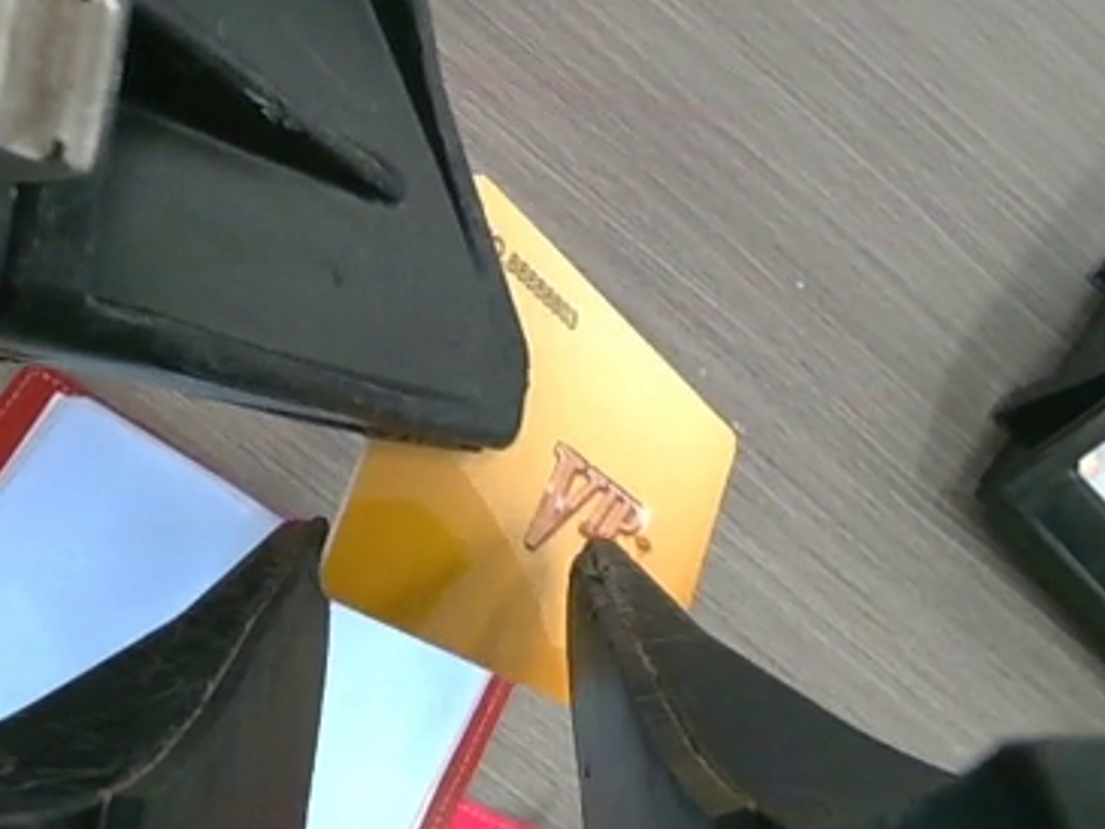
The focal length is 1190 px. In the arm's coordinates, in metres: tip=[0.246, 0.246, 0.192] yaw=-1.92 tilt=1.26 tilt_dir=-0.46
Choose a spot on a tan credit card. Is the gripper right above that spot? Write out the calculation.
Tan credit card: at (455, 546)
Going straight down, the gripper lands at: (442, 559)
Offset right in the image ≈ 0.000 m
Offset up in the image ≈ 0.001 m
Image right, in the arm's axes = (cos(yaw), sin(yaw)) = (cos(-1.92), sin(-1.92)) = (-0.342, -0.940)
Image up, in the arm's axes = (-sin(yaw), cos(yaw)) = (0.940, -0.342)
Move = offset right · image right + offset up · image up = 0.000 · (-0.342, -0.940) + 0.001 · (0.940, -0.342) = (0.001, 0.000) m
Target = tip + move = (0.246, 0.246) + (0.001, 0.000) = (0.247, 0.246) m
Length of the move = √(0.001² + 0.000²) = 0.001 m
Lined up (within 0.02 m)? 0.001 < 0.02, so yes
